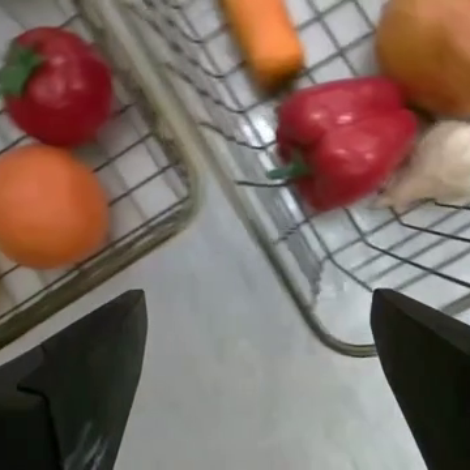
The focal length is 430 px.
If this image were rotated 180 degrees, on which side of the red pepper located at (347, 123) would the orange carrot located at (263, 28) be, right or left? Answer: Right
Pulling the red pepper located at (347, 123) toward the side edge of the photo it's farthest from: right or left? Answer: Left
